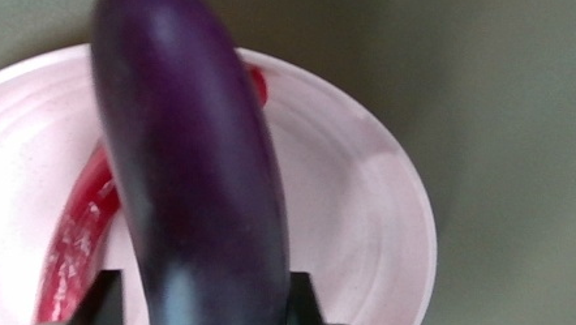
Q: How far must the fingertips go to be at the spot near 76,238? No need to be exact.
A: 5 cm
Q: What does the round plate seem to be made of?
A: It seems to be made of plastic or ceramic.
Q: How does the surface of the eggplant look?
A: It looks smooth and slightly glossy, with no pattern.
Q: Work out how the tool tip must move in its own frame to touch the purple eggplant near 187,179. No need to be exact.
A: 0 cm to the left; 5 cm up; 4 cm back
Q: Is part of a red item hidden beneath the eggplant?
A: Yes, it is.
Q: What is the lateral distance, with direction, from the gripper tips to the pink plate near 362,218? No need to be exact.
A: 6 cm to the right
